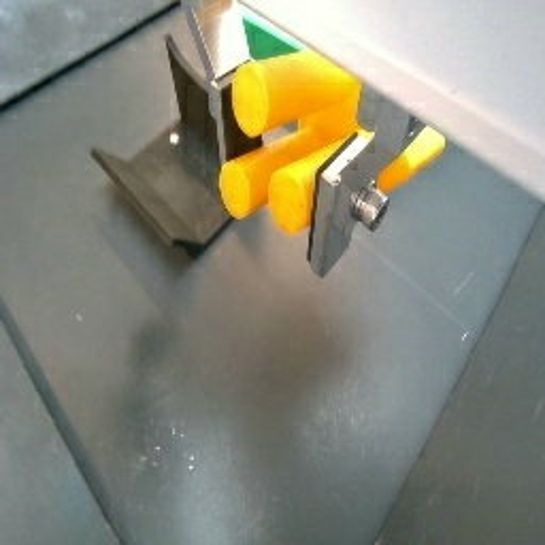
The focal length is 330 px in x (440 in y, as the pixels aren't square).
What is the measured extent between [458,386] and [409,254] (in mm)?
95

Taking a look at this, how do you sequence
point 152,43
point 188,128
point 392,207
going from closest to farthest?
point 392,207 → point 188,128 → point 152,43

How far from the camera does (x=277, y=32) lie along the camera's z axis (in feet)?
1.159

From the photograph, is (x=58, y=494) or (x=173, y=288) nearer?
(x=58, y=494)

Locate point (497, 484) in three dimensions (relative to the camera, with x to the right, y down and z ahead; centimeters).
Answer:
(12.3, 8.5, 17.6)

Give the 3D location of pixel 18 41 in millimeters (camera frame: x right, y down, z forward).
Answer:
(-292, -204, 388)

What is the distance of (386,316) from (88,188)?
298 millimetres

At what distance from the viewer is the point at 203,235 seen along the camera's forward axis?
0.296 m

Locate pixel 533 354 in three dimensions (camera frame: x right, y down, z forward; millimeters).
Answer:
(173, 40, 213)

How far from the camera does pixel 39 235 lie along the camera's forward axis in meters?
0.308

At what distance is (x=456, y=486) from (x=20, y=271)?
0.354 metres

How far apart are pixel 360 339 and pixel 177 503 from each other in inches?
6.16

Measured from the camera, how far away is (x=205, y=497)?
0.701 ft

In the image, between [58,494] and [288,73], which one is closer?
[288,73]

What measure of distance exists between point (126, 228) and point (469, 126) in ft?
0.982

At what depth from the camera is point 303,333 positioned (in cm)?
26.2

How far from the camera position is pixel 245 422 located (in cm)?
23.4

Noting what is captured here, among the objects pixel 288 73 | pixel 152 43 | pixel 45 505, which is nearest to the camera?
pixel 288 73

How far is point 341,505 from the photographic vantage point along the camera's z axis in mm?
210

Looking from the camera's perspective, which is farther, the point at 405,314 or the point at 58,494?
the point at 405,314

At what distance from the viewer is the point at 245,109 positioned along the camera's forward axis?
12.5 centimetres

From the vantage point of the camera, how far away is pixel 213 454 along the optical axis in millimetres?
225

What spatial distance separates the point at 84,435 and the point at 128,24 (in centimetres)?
40.6
